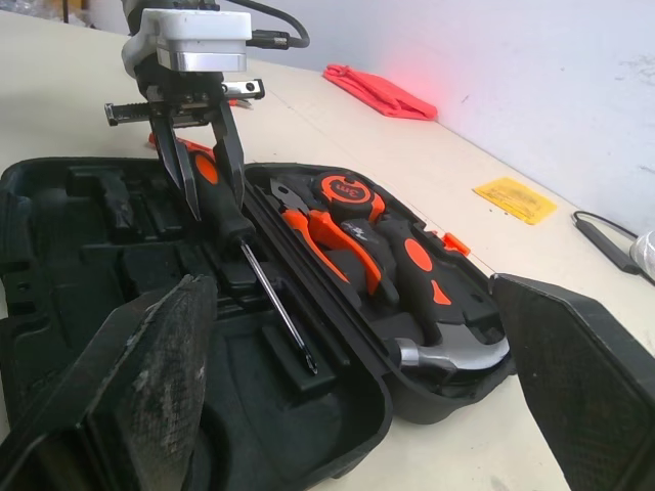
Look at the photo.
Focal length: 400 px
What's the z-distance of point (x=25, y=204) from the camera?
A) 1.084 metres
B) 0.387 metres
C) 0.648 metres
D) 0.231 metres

D)

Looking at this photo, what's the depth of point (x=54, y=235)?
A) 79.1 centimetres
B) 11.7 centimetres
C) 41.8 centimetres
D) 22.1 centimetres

D)

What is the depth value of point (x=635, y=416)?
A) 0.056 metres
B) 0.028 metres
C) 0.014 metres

A)

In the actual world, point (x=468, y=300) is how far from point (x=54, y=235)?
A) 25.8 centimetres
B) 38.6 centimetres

A)

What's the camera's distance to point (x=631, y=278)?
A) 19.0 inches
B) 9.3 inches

A)

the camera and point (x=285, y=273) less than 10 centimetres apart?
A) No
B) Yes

A)

